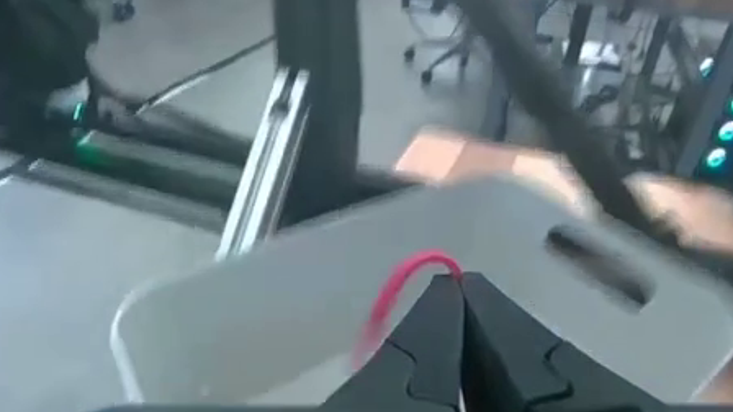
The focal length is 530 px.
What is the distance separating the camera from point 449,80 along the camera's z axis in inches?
102.59

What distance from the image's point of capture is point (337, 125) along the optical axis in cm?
29.4

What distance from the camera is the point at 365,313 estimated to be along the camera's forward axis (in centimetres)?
25.0

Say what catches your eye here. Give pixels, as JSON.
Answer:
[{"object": "red rubber band", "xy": [390, 291]}]

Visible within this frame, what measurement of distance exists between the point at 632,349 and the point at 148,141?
0.350 m

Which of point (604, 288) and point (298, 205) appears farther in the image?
point (298, 205)

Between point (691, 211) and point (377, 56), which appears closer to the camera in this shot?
point (691, 211)

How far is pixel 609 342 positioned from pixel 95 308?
1.544 m

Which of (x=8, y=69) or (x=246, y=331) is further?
(x=8, y=69)

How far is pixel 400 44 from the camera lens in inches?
120.90

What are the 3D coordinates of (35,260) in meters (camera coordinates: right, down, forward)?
(-1.001, 0.167, 1.669)

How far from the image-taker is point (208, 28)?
3.328 meters

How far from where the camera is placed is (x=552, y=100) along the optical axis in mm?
259

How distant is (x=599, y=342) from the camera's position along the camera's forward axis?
0.241m

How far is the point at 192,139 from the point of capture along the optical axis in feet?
1.329

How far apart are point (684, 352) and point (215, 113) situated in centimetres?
233.7

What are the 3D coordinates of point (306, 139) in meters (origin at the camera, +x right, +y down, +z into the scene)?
(-0.032, -0.036, 0.292)

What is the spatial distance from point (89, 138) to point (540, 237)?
33.5 cm
